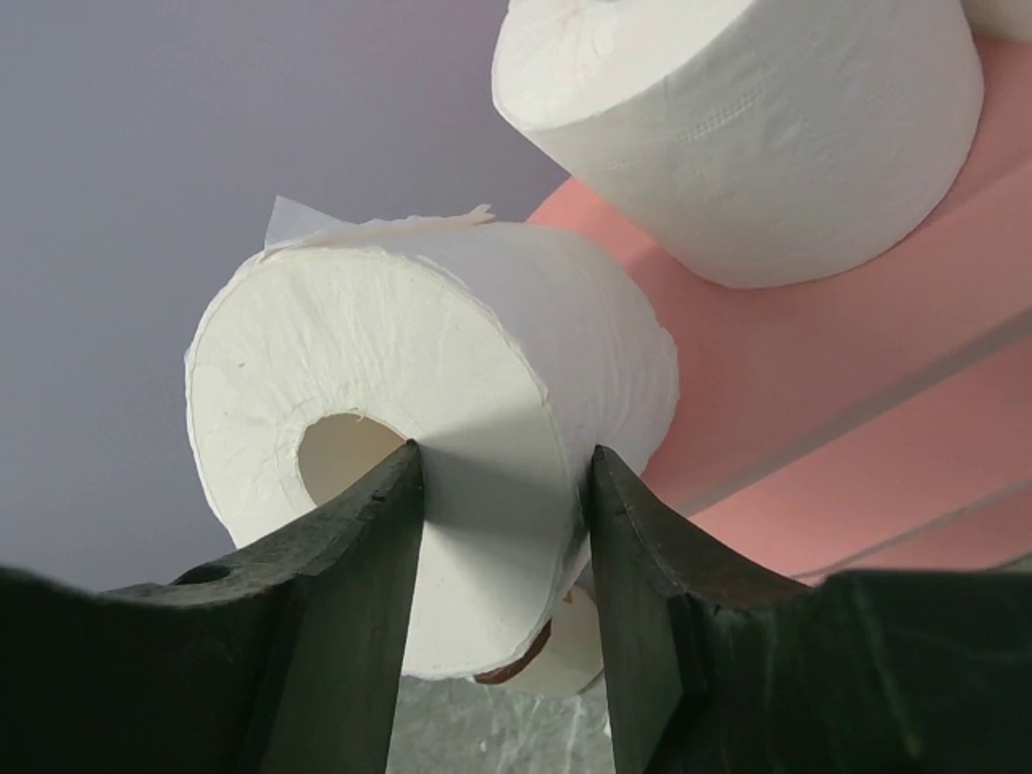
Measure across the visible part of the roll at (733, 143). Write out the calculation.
Real span ≈ 12.7 cm
Opposite edges: (534, 143), (969, 143)
Span in pixels = 969 - 534 = 435 px
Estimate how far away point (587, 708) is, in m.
0.63
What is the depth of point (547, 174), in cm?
43.2
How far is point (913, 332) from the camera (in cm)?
18.4
